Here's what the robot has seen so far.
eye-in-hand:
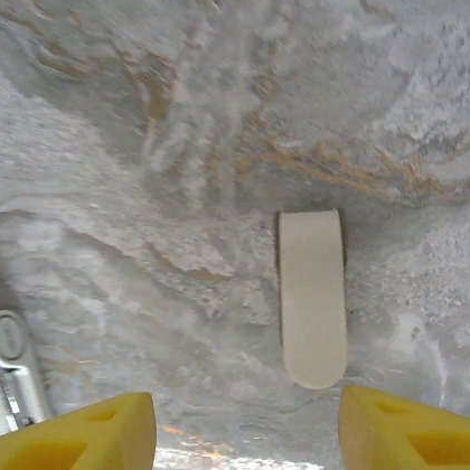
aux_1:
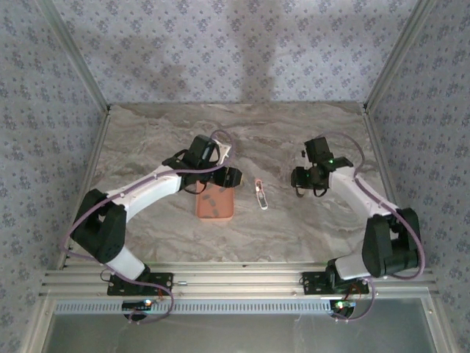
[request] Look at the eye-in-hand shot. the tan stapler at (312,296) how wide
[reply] 2.2cm.
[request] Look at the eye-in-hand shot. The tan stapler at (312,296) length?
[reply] 6.2cm.
